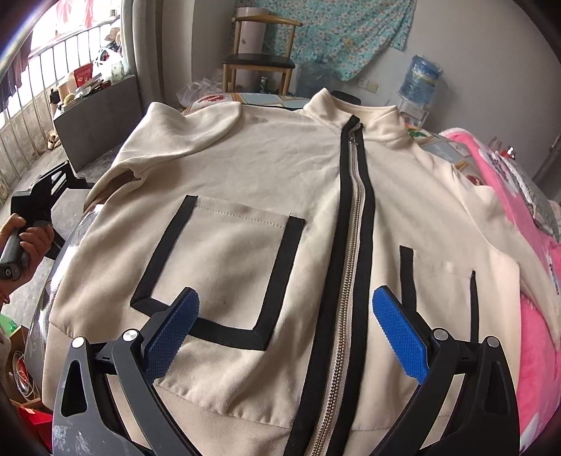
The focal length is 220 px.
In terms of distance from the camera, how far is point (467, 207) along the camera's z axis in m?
0.247

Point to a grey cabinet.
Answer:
[97,115]

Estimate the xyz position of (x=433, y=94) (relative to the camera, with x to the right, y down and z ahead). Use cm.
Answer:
(117.5, -107.8, 115.6)

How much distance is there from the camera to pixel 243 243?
0.593ft

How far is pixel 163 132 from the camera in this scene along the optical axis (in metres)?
0.239

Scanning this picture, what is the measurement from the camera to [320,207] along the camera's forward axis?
0.221 metres

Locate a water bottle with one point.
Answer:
(421,84)

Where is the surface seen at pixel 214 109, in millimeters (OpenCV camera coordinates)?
(-121, -203, 308)

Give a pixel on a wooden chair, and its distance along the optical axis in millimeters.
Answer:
[258, 63], 910 millimeters

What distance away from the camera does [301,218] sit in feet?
0.682

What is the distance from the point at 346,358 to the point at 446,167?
0.357 m

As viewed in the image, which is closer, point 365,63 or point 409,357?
point 409,357

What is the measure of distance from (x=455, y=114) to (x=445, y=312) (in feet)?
6.598

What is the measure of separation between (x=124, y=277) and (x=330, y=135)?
1.090 ft

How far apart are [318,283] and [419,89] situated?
173.1 cm

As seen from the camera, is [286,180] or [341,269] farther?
[286,180]

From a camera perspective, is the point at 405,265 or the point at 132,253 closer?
the point at 132,253

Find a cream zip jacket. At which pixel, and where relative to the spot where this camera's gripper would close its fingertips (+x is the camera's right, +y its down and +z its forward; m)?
(244, 183), offset (-0.046, -0.087, 0.099)

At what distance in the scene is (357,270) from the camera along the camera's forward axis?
7.24 inches

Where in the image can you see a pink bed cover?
[525,316]

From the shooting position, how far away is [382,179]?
27.1cm

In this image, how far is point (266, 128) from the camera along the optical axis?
1.015 feet
